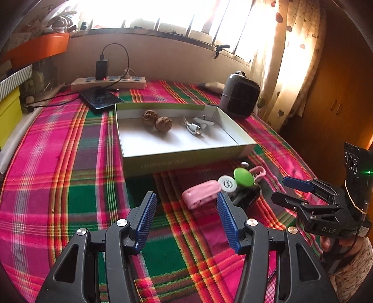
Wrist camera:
Query: Ranking the surface at (257, 139) and the pink clip at (201, 193) by distance from the camera, which comes out farther?
Result: The farther one is the surface at (257, 139).
Query: Ranking the shallow box at (186, 158) and the surface at (122, 105) by distance from the camera, which comes out farther?
Result: The farther one is the surface at (122, 105).
Query: Ranking the surface at (210, 55) and the surface at (226, 253) by distance from the camera, which comes out farther?
Result: The farther one is the surface at (210, 55).
Query: Ranking the surface at (135, 163) and the surface at (257, 194) by distance from the camera, which comes out farther?
Result: The farther one is the surface at (257, 194).
Query: How far back from the lens is the surface at (248, 193)?
Result: The depth is 6.9 inches.
